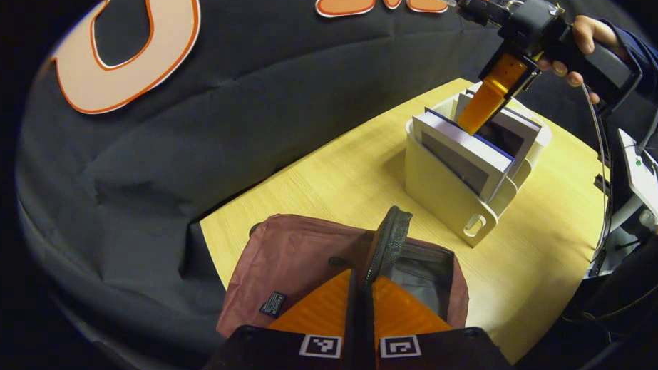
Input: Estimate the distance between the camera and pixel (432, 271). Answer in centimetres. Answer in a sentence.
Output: It's 31.7cm away.
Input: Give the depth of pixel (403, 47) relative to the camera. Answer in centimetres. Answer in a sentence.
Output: It's about 44.0cm away.
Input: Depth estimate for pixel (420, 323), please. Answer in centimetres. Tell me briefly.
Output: Looks like 7.7cm.
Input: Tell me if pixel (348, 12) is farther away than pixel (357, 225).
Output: No.
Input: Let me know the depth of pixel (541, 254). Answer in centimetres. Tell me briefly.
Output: Somewhere near 31.6cm.
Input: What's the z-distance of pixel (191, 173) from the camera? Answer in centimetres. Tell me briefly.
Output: Close to 41.9cm.
